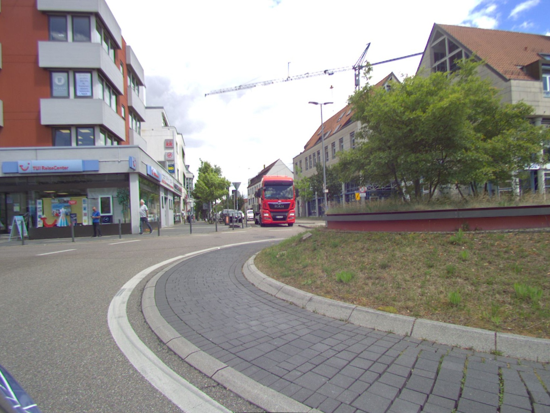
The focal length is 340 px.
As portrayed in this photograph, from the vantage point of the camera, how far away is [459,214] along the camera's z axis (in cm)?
633

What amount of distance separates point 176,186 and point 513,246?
34858 mm

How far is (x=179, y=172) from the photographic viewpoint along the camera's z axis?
45921 mm

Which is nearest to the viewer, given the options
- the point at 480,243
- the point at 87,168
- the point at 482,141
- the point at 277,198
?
the point at 480,243

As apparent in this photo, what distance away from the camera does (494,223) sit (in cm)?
627

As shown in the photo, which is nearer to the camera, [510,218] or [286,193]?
[510,218]

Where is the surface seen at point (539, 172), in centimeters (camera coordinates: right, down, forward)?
(604, -74, 785)

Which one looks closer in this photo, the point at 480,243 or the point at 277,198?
the point at 480,243

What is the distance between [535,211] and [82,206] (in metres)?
21.3

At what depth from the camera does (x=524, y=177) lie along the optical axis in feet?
25.2

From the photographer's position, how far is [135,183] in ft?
65.5

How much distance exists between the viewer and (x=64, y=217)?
64.4ft

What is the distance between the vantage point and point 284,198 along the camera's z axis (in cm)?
2516

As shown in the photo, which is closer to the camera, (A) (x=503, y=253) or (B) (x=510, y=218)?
(A) (x=503, y=253)

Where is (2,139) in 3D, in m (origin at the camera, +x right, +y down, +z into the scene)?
(-17.34, -4.11, 21.78)

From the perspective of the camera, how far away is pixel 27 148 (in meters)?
21.9

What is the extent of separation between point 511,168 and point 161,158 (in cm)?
4034

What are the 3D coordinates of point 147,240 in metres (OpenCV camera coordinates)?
(-5.82, 1.52, 15.70)

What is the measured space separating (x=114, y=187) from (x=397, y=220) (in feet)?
57.2

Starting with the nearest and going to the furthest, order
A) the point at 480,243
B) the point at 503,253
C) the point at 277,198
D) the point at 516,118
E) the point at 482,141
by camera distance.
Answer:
the point at 503,253
the point at 480,243
the point at 482,141
the point at 516,118
the point at 277,198

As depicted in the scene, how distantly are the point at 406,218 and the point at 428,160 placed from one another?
3.88ft

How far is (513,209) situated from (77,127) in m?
24.3

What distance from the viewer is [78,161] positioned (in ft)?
63.1
